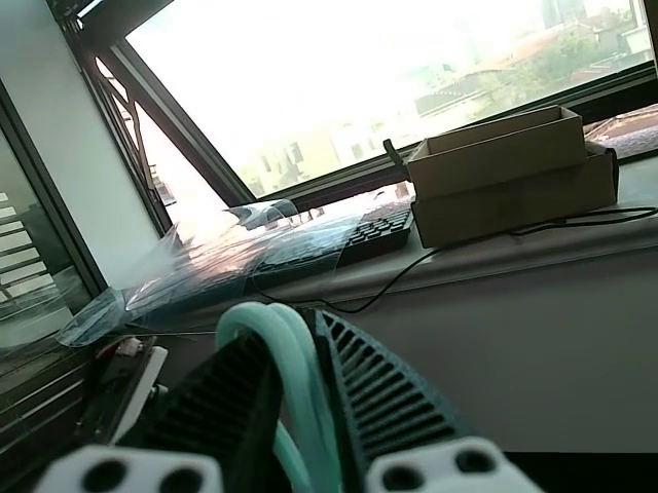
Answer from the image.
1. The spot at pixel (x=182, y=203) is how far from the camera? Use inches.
Approximately 33 inches.
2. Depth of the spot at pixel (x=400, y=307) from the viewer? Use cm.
Approximately 50 centimeters.
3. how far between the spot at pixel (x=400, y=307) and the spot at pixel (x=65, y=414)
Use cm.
Approximately 49 centimeters.
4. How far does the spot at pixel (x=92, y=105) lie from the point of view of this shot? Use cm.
Approximately 74 centimeters.
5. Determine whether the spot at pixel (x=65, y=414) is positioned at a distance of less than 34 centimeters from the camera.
Nope.
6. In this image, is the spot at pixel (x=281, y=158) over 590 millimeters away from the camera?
Yep.
